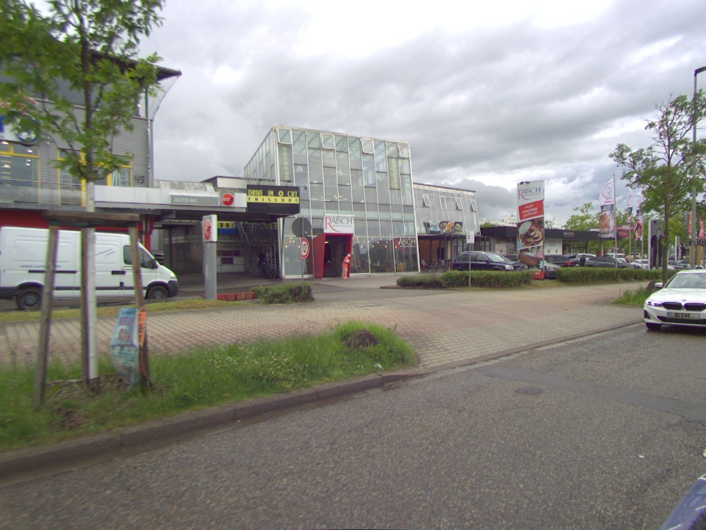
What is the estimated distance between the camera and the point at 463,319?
1040 centimetres

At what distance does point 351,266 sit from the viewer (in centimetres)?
3073

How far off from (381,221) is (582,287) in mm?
19104

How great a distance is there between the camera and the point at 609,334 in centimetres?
953

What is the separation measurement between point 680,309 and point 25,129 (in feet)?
40.0

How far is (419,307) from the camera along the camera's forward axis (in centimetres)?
1212

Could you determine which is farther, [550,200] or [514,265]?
[550,200]

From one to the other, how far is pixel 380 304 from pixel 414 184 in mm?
30173

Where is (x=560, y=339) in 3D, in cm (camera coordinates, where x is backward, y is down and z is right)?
(-871, 144, 417)

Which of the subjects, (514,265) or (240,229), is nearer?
(514,265)

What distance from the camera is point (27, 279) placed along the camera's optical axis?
13327mm

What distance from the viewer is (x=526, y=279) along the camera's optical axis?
22.3m

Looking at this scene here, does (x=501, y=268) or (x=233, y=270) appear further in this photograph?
(x=233, y=270)

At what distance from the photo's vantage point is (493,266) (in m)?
23.6

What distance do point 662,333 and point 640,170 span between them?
9.44 m

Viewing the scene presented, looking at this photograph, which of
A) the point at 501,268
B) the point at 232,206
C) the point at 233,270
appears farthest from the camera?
the point at 233,270

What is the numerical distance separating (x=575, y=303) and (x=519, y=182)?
12732 mm

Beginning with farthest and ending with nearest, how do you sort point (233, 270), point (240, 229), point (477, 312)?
point (233, 270)
point (240, 229)
point (477, 312)

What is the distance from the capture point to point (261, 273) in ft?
106

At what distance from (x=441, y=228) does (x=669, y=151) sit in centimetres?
2558

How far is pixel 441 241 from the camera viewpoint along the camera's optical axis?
145 feet

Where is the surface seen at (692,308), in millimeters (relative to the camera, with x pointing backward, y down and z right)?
(-9681, 934, 7628)

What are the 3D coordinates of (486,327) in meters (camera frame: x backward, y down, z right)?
(-9.46, 1.31, 2.91)
